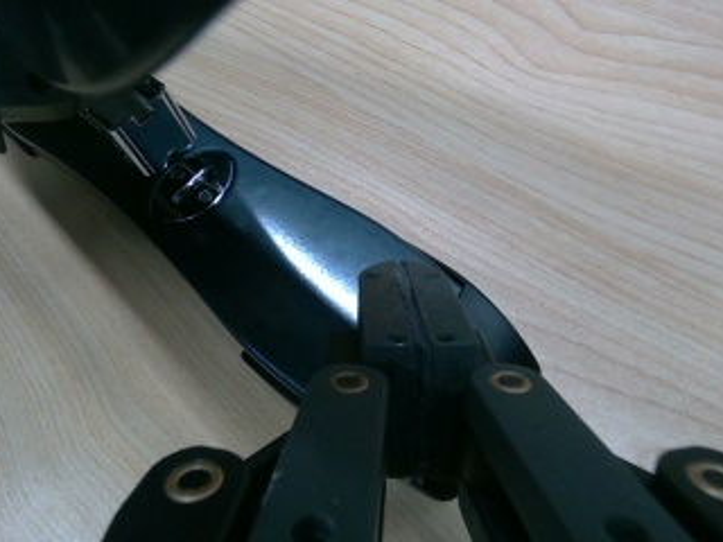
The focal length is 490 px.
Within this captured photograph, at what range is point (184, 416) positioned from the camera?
12.9cm

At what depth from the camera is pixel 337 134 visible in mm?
169

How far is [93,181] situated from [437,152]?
11.3 cm

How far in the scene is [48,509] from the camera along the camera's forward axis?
12.3cm

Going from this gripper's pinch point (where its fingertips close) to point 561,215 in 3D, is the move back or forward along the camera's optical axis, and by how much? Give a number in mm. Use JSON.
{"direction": "forward", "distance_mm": 28}

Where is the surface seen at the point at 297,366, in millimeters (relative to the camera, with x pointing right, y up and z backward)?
(-15, -22, -112)

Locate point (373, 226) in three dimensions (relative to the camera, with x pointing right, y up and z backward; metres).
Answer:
(0.003, 0.012, -0.130)

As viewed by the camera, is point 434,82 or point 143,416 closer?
point 143,416

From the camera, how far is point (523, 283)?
132mm

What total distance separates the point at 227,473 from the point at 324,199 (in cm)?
9.8

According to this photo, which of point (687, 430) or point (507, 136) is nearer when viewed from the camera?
point (687, 430)

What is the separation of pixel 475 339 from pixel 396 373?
12 mm

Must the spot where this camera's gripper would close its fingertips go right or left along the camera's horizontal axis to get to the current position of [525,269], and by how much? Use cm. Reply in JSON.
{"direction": "right", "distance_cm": 3.7}

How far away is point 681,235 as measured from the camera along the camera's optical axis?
0.132 m

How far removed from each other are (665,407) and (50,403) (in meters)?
0.160

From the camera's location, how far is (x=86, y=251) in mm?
161

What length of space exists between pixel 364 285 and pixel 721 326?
9.4 centimetres

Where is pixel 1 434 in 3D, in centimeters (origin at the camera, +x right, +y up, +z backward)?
(-10.1, -4.6, -13.5)

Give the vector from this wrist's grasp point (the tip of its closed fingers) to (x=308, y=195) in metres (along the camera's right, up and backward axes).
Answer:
(-0.022, 0.028, -0.025)

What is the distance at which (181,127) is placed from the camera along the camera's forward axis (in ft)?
0.452

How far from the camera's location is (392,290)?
0.082 metres

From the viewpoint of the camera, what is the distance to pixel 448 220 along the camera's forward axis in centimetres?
14.6

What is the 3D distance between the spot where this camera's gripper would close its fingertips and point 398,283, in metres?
0.027

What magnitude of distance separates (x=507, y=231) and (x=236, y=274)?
3.00 inches

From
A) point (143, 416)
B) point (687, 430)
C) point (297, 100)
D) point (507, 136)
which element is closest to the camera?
point (687, 430)

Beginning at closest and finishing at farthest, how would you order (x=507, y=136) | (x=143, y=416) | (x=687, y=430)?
(x=687, y=430) → (x=143, y=416) → (x=507, y=136)
